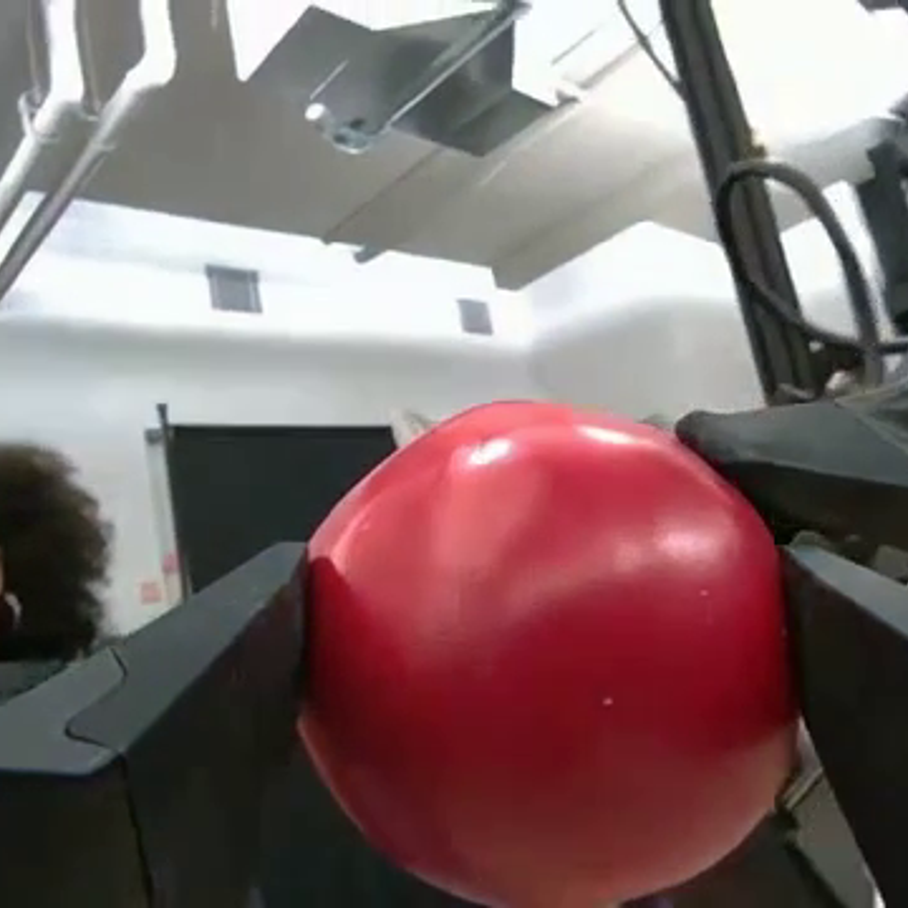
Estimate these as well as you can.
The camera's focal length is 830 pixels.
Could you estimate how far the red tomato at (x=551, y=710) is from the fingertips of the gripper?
Right now, the red tomato at (x=551, y=710) is 22 mm from the gripper tips.
